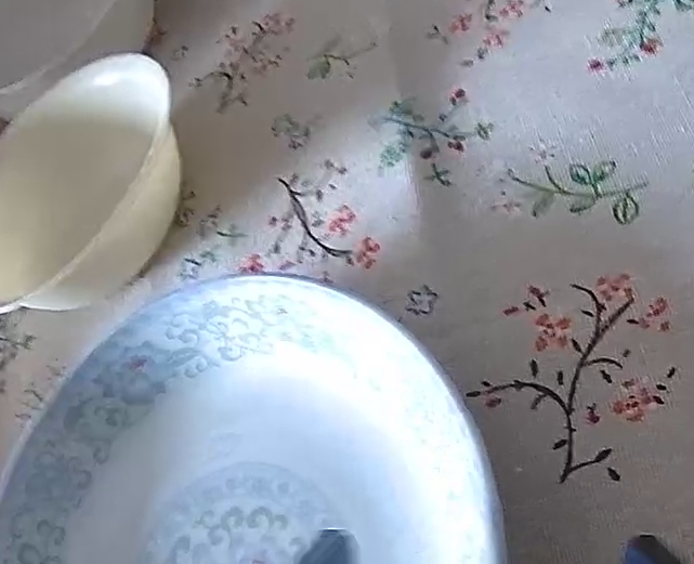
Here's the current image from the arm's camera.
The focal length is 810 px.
[request] Let me check the distance from the plate at <224, 462> to pixel <211, 106>. I need it in mm. Tell me briefly.
[reply] The distance is about 161 millimetres.
[request] Let me check the distance from pixel <208, 260> to pixel <34, 299>. I need it in mm. Tell me briefly.
[reply] The distance is about 62 millimetres.
[request] Let me check the distance from pixel <284, 4> to pixel <684, 233>. I need it in mm. Tell me briefly.
[reply] The distance is about 217 millimetres.
[request] Let me check the distance from pixel <227, 353> to pixel <218, 286>. I need it in mm. Tell me briefly.
[reply] The distance is about 22 millimetres.
[request] What's the depth to the plate at <224, 462> in mm? Tell me briefly.
[reply] About 229 millimetres from the camera.
[request] What's the camera's distance to pixel <211, 106> in mm? Tell me briefly.
[reply] That's 329 millimetres.
[request] Compare the depth of pixel <284, 4> and pixel <227, 353>; which is closer to the camera? Tell me briefly.
[reply] Looks like pixel <227, 353>.
[request] How far back from the lens is pixel <208, 260> in mm? Tell me briefly.
[reply] Roughly 279 millimetres from the viewpoint.
